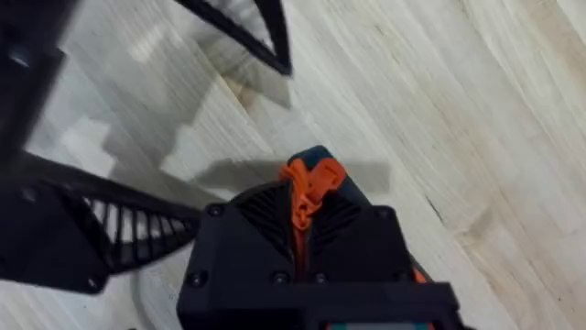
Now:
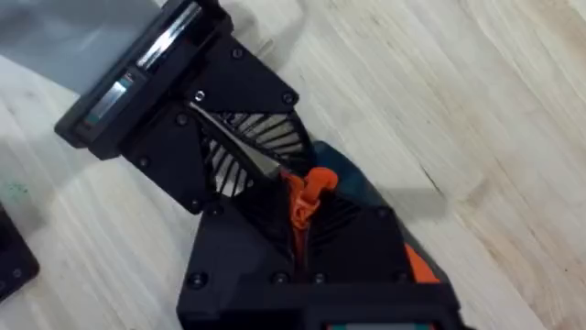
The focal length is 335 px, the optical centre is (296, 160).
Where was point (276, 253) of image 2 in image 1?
on the gripper
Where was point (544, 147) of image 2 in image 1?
[544, 174]
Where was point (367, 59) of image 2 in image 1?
[371, 73]
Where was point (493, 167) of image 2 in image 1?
[496, 195]
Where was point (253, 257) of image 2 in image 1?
on the gripper
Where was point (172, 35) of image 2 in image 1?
moved
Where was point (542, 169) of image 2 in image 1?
[541, 197]
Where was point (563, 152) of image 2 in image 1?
[561, 180]
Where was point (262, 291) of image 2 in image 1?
on the gripper
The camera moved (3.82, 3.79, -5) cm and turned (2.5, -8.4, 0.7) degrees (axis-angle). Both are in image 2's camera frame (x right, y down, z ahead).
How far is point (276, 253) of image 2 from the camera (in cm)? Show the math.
In image 1: it moves with the camera, so can't triangulate
Depth by eye ≈ 13.6 cm
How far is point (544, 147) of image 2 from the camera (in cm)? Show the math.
In image 1: (544, 174)
Lens distortion: small
Without the rotation = (544, 174) rotated by (-2.5, 8.4, -0.7) degrees = (631, 188)
Shift in x = 631 - 544 = 87 px
Pixels from centre = 631 - 296 = 335 px
Depth = (focal length × move right - pixels from centre × move ahead) / shift = (335 × 3.82 - 335 × (-5)) / 87 = (1279.7 - (-1675)) / 87 = 2954.7 / 87 = 34.0 cm
